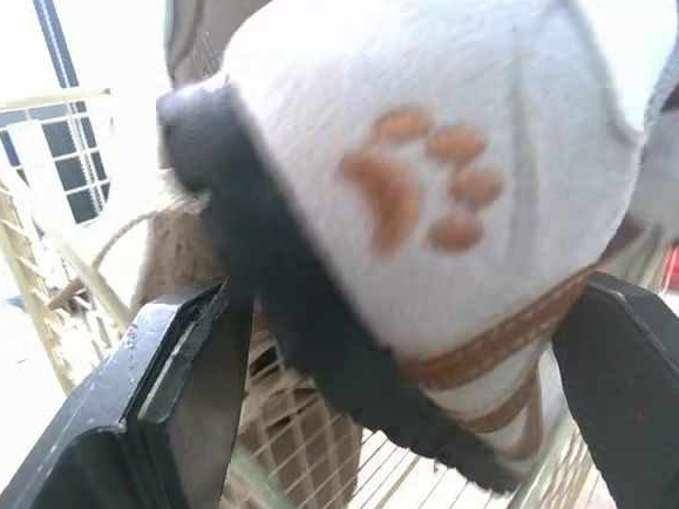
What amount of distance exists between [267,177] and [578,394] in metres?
0.06

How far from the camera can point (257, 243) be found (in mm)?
74

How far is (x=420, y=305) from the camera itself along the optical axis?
0.07 m

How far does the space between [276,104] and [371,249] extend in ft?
0.08

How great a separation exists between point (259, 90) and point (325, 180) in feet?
0.05

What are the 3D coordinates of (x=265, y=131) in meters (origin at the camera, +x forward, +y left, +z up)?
(0.066, 0.011, 0.018)

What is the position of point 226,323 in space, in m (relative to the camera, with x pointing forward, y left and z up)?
(0.078, 0.019, -0.011)

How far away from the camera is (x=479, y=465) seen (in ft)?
0.30

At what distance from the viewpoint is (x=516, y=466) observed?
9.5 centimetres

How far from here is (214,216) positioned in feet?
0.25

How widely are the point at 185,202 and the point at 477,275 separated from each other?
51mm

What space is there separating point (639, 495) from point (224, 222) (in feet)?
0.25

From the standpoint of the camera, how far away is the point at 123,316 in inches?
3.88

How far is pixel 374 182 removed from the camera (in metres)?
0.07

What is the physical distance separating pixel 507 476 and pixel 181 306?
0.07 metres

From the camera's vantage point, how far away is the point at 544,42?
6.3 cm

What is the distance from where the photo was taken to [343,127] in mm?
65

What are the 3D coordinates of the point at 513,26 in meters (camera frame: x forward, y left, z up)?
(0.062, -0.024, 0.031)
